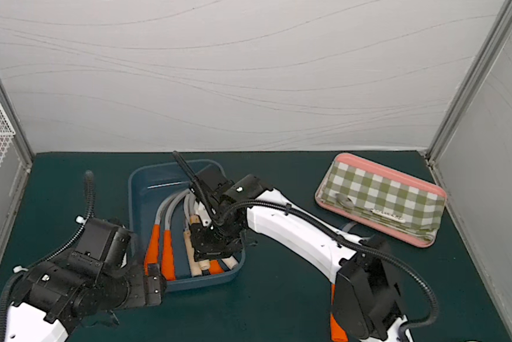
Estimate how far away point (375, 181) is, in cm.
115.5
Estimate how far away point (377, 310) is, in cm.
59.2
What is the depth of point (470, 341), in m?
0.81
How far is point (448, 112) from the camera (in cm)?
115.9
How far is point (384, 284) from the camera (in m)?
0.61
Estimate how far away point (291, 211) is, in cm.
65.0
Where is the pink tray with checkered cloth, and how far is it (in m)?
(384, 198), 1.135 m
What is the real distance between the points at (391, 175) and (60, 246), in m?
0.94
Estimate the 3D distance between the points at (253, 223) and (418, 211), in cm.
61.9
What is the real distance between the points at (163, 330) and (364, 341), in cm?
46.1
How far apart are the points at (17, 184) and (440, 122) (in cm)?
121.0
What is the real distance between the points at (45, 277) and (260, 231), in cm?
32.3
